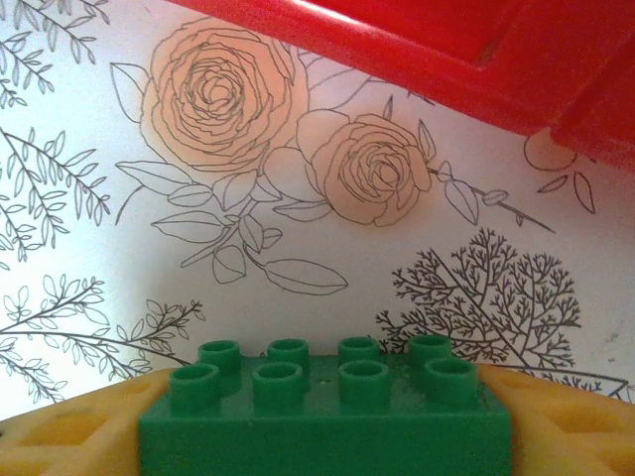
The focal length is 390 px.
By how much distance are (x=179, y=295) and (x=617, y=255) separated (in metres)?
0.107

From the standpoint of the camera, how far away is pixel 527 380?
0.080 metres

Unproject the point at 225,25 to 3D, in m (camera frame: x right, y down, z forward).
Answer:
(-0.023, -0.052, 0.094)

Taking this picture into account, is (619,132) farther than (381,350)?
No

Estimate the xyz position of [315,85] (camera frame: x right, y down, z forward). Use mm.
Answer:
(-1, -37, 94)

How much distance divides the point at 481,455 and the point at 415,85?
0.064m

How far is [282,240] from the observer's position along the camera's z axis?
0.095 metres

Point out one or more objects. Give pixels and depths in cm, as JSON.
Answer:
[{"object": "tray", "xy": [466, 59], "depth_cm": 6.0}, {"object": "green brick", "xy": [322, 421], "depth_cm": 6.4}]

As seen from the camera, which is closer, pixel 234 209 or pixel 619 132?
pixel 619 132

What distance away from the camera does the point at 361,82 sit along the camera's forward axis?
0.306ft

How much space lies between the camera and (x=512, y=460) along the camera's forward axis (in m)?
0.067

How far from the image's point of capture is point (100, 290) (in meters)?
0.098

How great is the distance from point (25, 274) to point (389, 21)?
0.104 meters

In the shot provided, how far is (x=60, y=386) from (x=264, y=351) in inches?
2.14

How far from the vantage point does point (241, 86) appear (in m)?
0.094

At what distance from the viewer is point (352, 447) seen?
64 millimetres

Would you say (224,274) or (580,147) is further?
(224,274)

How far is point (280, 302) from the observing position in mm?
96
